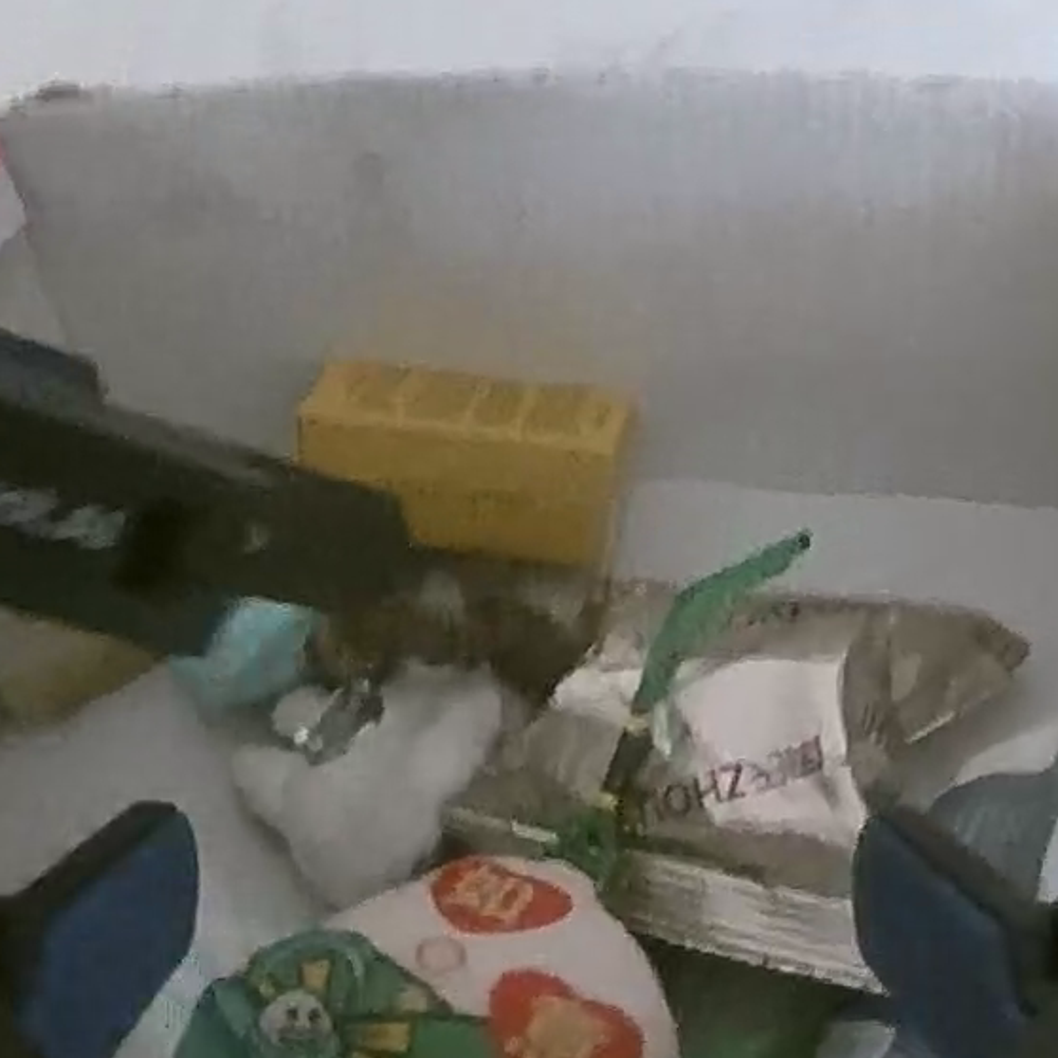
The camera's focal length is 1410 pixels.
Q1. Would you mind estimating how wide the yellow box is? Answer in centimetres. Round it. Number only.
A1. 4

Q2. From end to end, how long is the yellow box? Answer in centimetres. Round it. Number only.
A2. 7

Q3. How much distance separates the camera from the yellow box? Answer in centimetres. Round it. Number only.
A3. 30

